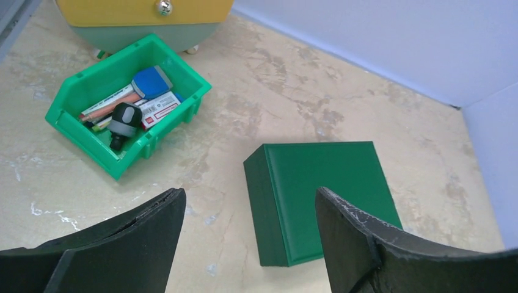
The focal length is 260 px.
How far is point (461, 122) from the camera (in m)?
0.831
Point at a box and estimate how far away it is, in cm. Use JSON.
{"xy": [105, 77], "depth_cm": 35.7}
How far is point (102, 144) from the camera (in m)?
0.331
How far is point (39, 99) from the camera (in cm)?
36.2
